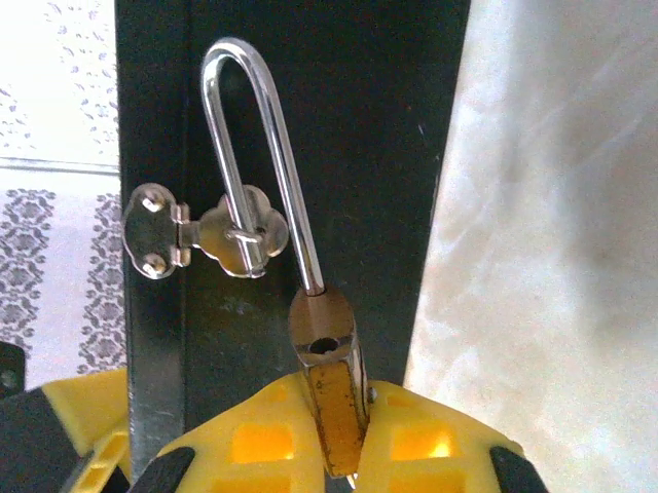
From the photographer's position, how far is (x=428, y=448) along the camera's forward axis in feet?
0.238

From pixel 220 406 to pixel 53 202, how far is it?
0.740 metres

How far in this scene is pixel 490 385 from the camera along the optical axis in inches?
3.89

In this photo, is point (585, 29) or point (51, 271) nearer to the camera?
point (585, 29)

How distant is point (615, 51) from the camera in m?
0.070

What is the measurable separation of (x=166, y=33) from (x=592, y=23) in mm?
86

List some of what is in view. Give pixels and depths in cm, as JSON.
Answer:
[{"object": "small brass padlock", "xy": [329, 380], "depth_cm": 7.7}]

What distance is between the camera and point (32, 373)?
1.956 ft

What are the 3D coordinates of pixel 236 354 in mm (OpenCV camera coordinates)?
(-27, 30, 117)

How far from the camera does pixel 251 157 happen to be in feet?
0.328

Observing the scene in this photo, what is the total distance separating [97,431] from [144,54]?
13.7cm

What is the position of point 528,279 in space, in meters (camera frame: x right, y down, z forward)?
(0.044, 0.006, 0.088)

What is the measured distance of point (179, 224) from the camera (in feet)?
0.323

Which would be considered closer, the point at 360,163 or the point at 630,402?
the point at 630,402

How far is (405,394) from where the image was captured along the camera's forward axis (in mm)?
83

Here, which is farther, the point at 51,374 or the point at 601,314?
the point at 51,374

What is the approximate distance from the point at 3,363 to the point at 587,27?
28.9cm

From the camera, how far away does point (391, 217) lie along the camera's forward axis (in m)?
0.119
